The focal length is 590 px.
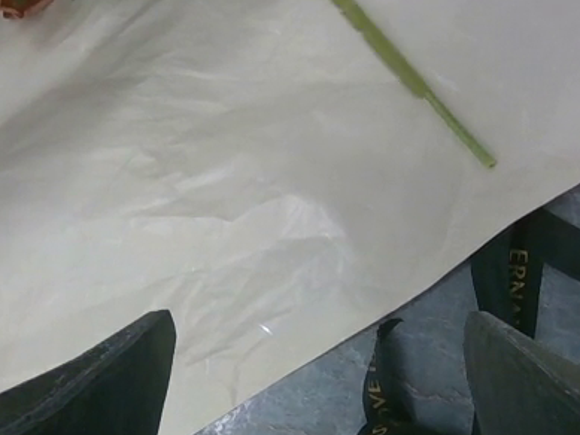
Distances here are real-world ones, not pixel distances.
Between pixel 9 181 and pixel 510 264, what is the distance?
1.101ft

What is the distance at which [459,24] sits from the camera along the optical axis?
34.3cm

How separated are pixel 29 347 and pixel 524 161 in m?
0.332

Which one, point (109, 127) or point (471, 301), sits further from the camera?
point (109, 127)

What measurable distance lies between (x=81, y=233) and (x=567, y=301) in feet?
0.987

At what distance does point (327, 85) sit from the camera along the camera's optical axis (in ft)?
1.185

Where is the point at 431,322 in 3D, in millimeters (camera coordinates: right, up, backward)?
(79, -58, -318)

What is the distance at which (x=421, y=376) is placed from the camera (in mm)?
314

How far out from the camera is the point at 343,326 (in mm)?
327

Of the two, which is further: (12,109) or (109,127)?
(12,109)

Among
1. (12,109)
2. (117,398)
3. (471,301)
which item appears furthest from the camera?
(12,109)

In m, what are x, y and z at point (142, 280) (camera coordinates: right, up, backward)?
(-0.093, -0.040, -0.373)

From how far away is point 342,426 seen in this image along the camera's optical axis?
32.2 cm

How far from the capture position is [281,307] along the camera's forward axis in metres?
0.341

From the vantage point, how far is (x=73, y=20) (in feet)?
1.406

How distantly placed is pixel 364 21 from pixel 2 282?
0.972 ft

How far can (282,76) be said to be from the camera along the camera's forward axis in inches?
14.60

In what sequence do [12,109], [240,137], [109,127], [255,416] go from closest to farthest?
[255,416], [240,137], [109,127], [12,109]

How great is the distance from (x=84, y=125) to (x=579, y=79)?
1.025 ft

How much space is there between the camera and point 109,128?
398 millimetres

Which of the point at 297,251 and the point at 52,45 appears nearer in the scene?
the point at 297,251

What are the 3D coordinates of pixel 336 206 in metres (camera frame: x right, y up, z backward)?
(0.027, 0.006, -0.341)

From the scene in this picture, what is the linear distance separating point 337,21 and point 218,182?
4.91 inches
